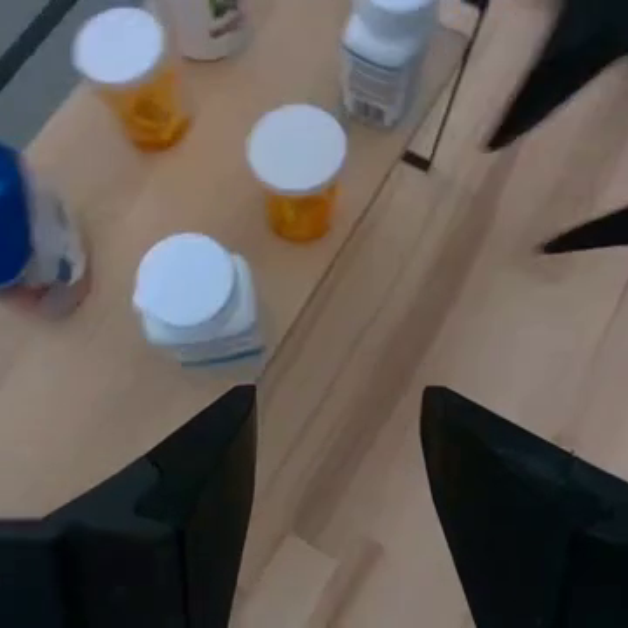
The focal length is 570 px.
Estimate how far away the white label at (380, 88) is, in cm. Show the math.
Actual size ≈ 3.6 cm
Endpoints: (343, 84), (409, 92)
Size in pixels = √((409 − 343)² + (92 − 84)²) = 66 px
Distance = focal length × actual size / size in pixels = 570 × 3.6 / 66 = 31.1 cm
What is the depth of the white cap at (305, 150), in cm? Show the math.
Actual size ≈ 4.3 cm
Endpoints: (248, 150), (344, 150)
Size in pixels = 344 − 248 = 96 px
Distance = focal length × actual size / size in pixels = 570 × 4.3 / 96 = 25.5 cm
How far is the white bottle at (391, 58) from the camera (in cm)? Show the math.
Actual size ≈ 4.1 cm
Endpoints: (342, 44), (419, 67)
Size in pixels = √((419 − 342)² + (67 − 44)²) = 80 px
Distance = focal length × actual size / size in pixels = 570 × 4.1 / 80 = 29.2 cm
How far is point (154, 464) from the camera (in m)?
0.072
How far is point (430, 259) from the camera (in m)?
0.463
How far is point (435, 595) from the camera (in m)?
0.395
